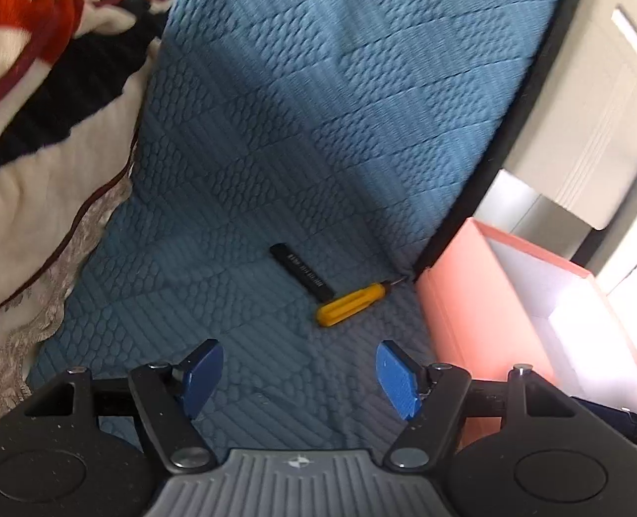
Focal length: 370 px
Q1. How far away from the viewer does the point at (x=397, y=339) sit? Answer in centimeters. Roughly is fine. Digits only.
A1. 38

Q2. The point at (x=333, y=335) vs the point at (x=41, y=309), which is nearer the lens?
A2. point at (x=41, y=309)

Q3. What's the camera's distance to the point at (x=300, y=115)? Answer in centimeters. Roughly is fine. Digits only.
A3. 35

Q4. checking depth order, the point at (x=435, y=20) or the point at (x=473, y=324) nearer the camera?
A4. point at (x=435, y=20)

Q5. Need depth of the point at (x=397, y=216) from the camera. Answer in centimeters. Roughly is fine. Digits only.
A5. 42

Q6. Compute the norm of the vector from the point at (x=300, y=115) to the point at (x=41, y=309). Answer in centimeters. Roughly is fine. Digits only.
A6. 29

